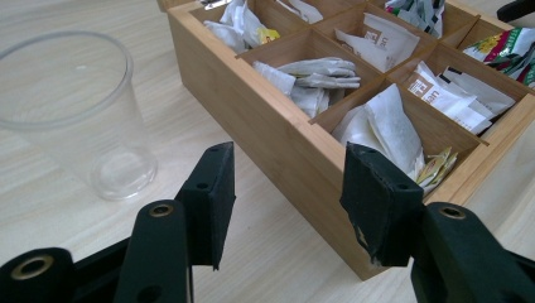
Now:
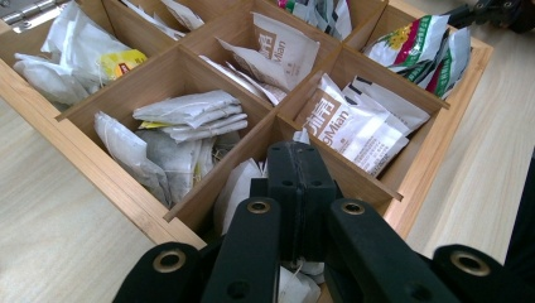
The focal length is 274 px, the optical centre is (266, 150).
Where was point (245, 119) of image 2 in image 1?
[358, 81]
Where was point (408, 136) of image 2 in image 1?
[491, 120]
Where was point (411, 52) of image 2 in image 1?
[500, 54]
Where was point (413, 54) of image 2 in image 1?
[501, 56]
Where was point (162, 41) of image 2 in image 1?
[297, 24]
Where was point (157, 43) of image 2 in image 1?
[292, 26]
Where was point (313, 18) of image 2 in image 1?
[415, 20]
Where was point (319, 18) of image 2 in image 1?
[420, 20]
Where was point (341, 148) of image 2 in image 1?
hidden
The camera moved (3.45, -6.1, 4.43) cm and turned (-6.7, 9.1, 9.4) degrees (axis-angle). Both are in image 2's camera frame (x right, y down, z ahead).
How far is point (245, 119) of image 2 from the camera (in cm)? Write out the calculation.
Match in image 1: (358, 81)
Lens distortion: small
Without the rotation = (358, 81) rotated by (6.7, -9.1, -9.4) degrees = (299, 38)
Parallax in y = 38 - 119 = -81 px
Pixels from centre = 38 - 150 = -112 px
Depth = (focal length · move down - pixels from centre · move ahead) / parallax = (274 · (-6.1) - (-112) · 4.43) / (-81) = (-1671.4 - (-496.16)) / (-81) = -1175.24 / (-81) = 14.5 cm
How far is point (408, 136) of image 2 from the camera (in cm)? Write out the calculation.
Match in image 1: (491, 120)
Lens distortion: small
Without the rotation = (491, 120) rotated by (6.7, -9.1, -9.4) degrees = (421, 62)
Parallax in y = 62 - 136 = -74 px
Pixels from centre = 62 - 150 = -88 px
Depth = (focal length · move down - pixels from centre · move ahead) / parallax = (274 · (-6.1) - (-88) · 4.43) / (-74) = (-1671.4 - (-389.84)) / (-74) = -1281.56 / (-74) = 17.3 cm
